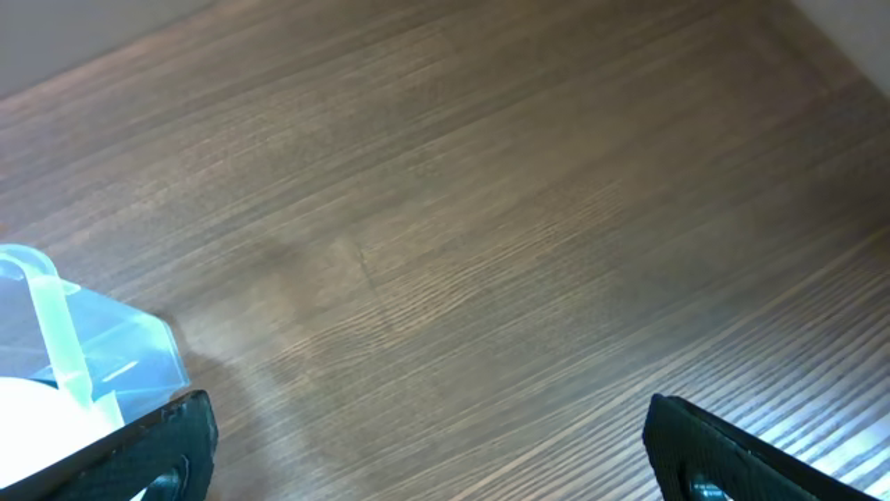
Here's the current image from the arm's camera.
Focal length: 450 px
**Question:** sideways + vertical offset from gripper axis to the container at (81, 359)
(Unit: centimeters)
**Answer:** You'd move 19.2 centimetres to the left and 8.2 centimetres down.

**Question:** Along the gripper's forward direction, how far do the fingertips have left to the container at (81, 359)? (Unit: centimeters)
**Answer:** The container: 11.9 centimetres.

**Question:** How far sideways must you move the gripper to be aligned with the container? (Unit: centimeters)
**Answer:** Maybe 19.2 centimetres to the left.

